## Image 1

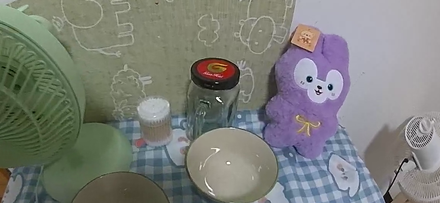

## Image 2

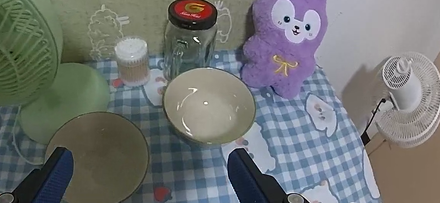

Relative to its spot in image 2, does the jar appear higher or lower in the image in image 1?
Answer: Lower
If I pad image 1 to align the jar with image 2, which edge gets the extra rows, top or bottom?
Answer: Bottom
